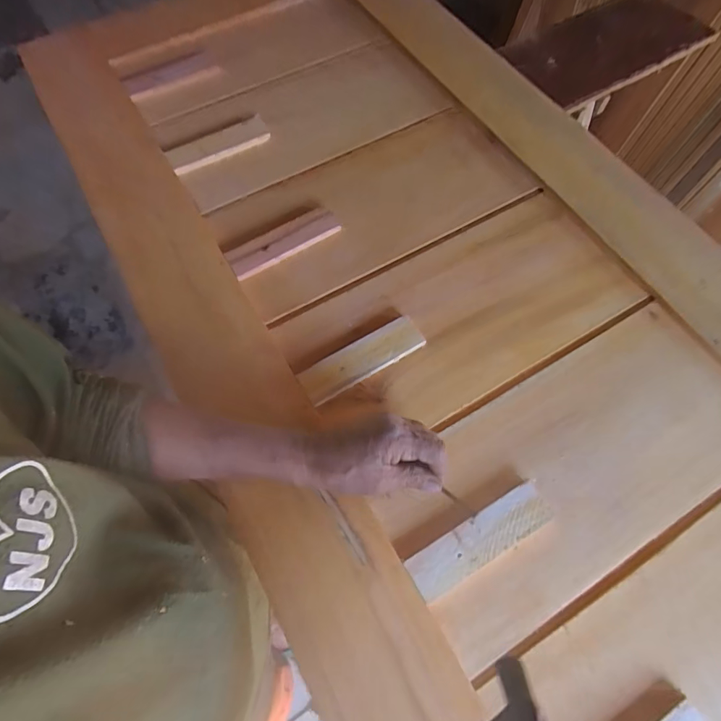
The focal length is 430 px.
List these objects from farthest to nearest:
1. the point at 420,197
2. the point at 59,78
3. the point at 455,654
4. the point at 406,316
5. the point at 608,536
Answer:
the point at 59,78, the point at 420,197, the point at 406,316, the point at 608,536, the point at 455,654

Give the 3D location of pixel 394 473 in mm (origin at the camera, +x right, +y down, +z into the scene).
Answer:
(33, 108, 406)

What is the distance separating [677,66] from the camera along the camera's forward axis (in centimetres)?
122.2

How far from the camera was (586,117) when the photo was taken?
824 mm

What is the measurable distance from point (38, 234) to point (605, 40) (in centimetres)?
191.7

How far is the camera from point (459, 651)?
0.391 metres

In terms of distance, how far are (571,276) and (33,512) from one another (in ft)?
1.910

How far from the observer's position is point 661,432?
470 mm

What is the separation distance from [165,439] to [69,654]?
0.200 m

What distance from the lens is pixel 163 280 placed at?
55.9 centimetres

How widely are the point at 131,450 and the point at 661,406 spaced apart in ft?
1.821

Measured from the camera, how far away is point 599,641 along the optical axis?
39.6 cm

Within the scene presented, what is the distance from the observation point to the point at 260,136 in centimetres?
63.3

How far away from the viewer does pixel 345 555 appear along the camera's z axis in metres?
0.418

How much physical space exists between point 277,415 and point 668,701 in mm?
441

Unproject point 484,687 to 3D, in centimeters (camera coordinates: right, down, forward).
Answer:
(11.0, 29.1, 37.9)

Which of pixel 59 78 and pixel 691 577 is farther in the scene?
pixel 59 78

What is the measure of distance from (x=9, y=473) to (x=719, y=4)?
1729mm

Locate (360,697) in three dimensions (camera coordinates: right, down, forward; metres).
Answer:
(0.000, 0.301, 0.380)

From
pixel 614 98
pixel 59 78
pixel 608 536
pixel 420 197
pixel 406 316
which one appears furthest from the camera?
pixel 614 98

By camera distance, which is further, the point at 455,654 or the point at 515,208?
the point at 515,208

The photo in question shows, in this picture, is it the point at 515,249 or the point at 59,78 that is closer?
the point at 515,249

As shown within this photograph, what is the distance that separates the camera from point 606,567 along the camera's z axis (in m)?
0.419
